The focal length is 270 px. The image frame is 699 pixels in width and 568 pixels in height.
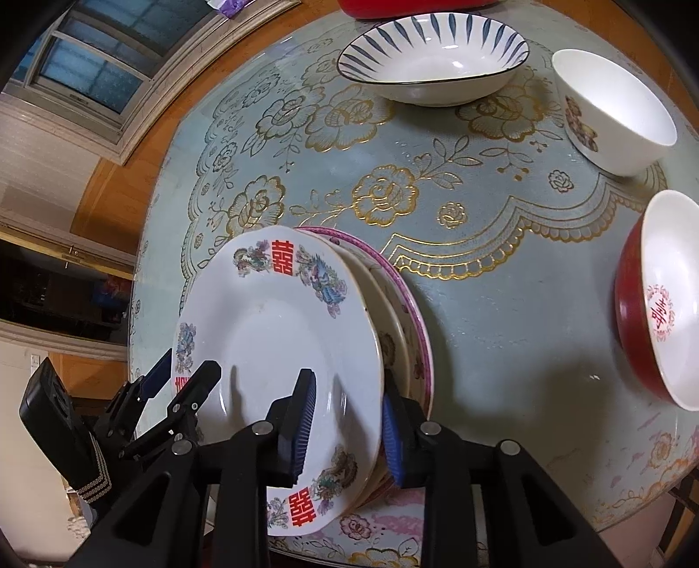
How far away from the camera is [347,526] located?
13.3cm

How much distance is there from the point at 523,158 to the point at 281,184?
0.213 metres

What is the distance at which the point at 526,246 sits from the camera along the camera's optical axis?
0.138 meters

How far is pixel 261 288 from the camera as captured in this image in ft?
0.535

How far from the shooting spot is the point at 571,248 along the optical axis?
124 mm

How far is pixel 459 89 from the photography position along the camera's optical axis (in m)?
0.140

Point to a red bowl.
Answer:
(656, 301)

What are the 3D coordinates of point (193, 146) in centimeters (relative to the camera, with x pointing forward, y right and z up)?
(42.5, -30.9, 28.4)

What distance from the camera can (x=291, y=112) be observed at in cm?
28.4

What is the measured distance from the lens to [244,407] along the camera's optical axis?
0.570 ft

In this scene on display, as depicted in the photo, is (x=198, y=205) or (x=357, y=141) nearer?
(x=357, y=141)

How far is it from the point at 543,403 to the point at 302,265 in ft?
0.503

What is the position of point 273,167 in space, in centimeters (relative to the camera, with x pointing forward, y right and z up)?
(26.2, -8.0, 12.6)

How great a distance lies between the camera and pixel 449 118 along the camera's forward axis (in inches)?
7.24

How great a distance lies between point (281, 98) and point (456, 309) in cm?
36.3

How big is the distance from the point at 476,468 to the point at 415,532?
0.119 meters

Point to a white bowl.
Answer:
(617,114)

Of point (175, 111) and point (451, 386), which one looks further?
point (175, 111)

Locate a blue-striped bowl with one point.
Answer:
[432, 65]

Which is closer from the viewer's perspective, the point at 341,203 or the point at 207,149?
the point at 341,203
